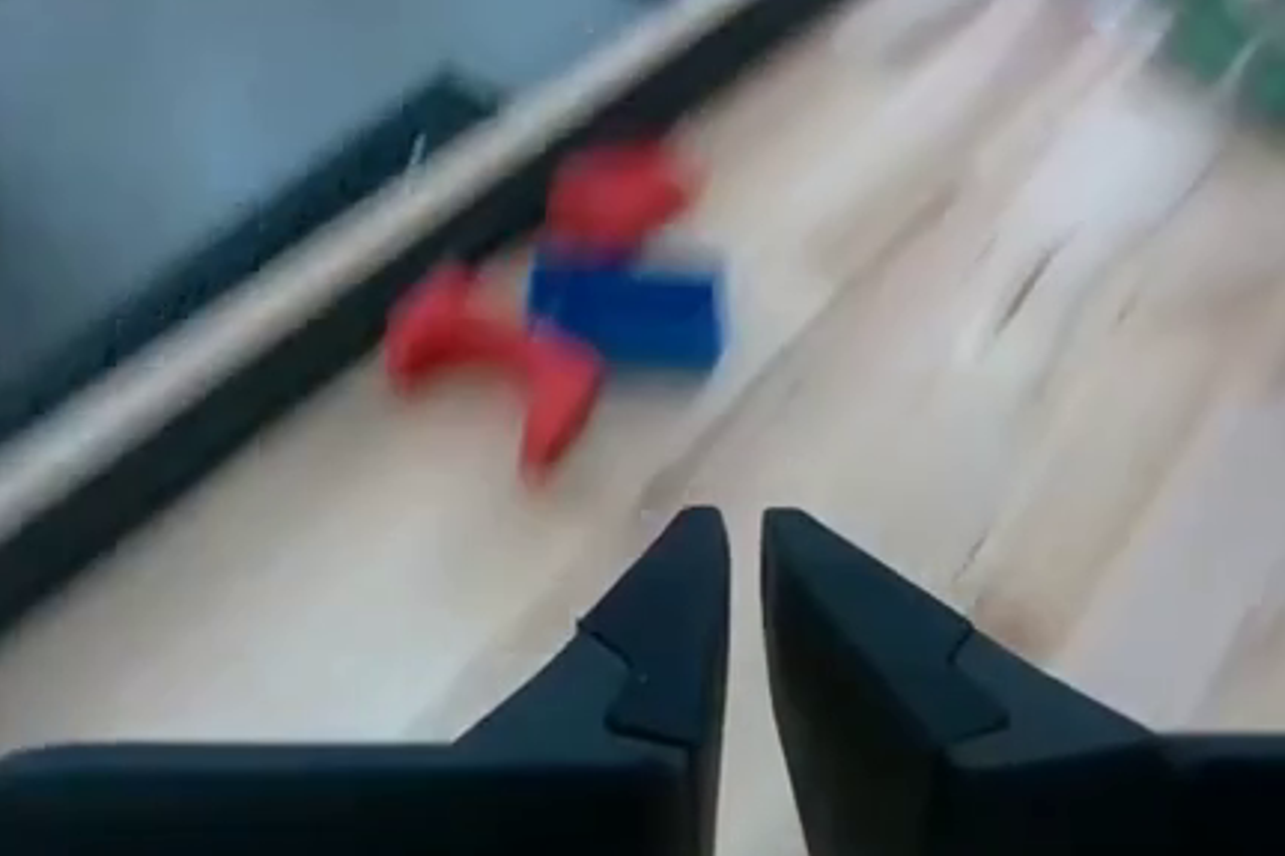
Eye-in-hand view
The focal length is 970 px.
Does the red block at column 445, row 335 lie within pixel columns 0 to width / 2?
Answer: yes
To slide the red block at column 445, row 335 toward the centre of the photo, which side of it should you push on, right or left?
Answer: left
